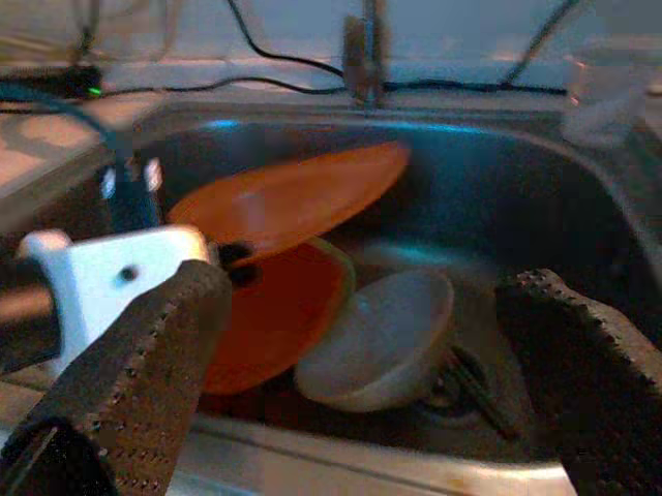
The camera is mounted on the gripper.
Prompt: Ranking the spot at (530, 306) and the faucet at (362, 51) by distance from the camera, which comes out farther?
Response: faucet at (362, 51)

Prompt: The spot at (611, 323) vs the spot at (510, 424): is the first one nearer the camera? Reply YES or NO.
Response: YES.

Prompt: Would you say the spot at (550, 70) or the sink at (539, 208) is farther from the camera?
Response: spot at (550, 70)

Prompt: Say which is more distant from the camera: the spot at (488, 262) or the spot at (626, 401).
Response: spot at (488, 262)

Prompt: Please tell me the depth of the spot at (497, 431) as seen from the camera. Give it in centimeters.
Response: 35

